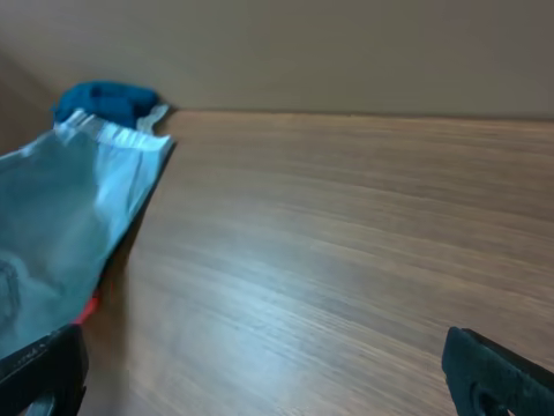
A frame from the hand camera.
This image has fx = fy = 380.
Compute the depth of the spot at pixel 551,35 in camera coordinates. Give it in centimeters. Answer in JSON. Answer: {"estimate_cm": 26.7}
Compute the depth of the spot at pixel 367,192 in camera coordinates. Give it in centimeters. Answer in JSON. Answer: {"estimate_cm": 38.6}
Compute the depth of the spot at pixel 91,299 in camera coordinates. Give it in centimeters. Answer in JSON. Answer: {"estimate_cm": 48.9}
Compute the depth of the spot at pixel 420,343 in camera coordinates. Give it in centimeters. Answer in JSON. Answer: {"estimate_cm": 29.4}
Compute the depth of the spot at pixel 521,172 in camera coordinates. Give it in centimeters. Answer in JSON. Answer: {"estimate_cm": 32.4}
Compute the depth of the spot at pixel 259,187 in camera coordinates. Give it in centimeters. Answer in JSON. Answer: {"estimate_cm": 46.3}
